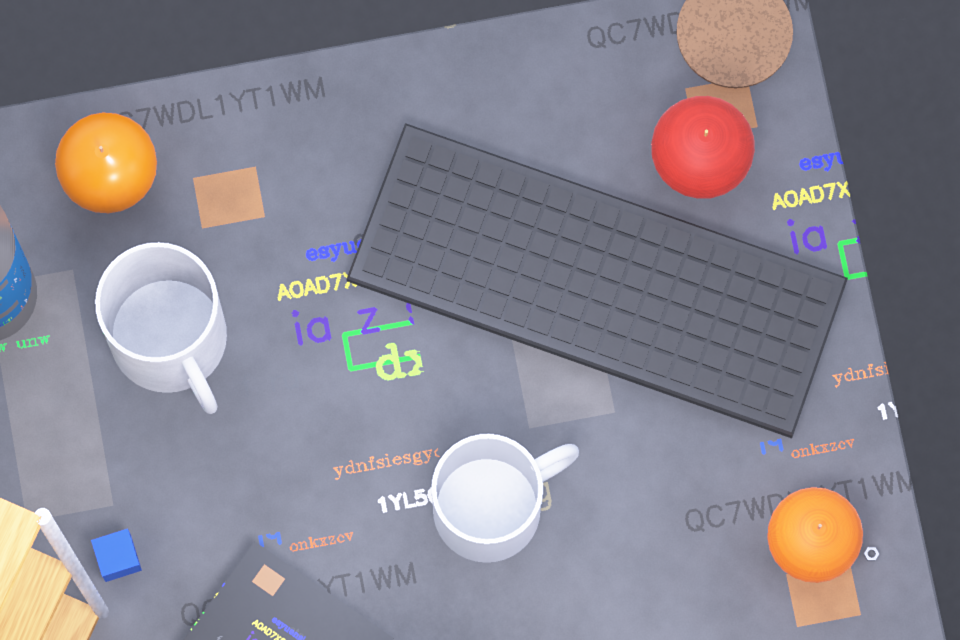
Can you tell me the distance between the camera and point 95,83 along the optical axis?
3.796 metres

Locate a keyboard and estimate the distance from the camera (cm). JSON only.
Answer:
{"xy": [598, 280], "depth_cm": 300.1}

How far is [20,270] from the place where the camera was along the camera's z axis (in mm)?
2907

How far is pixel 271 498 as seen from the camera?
9.782 feet

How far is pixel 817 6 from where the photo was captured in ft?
12.518

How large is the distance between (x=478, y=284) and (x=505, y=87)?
16.2 centimetres

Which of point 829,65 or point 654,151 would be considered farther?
point 829,65

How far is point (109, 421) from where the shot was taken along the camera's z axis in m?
2.994

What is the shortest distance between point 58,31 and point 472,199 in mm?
907

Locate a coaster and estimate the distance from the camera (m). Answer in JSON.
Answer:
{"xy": [734, 39], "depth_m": 3.056}

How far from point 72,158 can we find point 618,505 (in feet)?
1.594

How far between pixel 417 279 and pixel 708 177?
233 mm

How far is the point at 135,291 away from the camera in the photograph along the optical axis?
301.1 cm

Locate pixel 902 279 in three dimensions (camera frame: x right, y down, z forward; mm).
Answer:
(401, -38, 3757)

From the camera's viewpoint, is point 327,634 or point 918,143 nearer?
point 327,634

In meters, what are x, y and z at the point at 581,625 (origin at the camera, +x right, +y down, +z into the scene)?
(0.076, 0.228, 2.961)

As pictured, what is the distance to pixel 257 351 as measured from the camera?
3006 millimetres

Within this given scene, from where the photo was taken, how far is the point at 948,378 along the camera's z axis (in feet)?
12.260

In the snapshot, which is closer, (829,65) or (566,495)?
(566,495)
